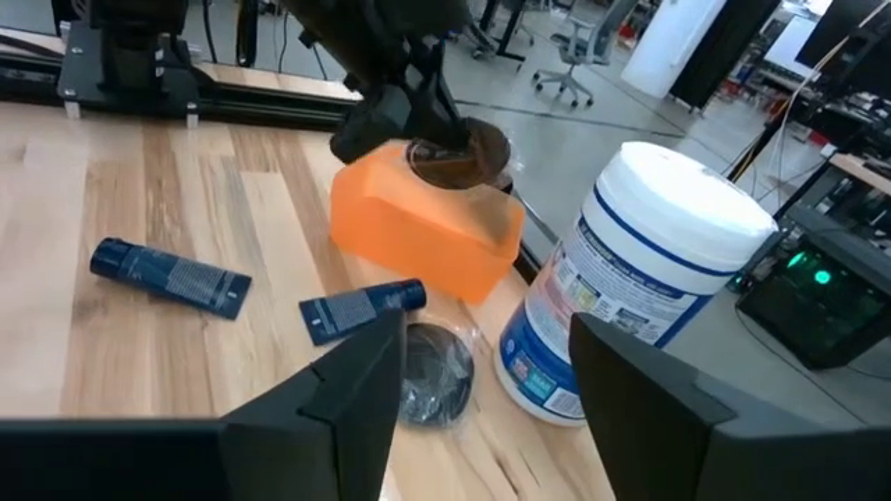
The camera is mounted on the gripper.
Right or left: which way to slide the gripper toward the wrapped dark pot at (435, 369)? Don't guess: give "can't see it" if it isn't shown.
=> left
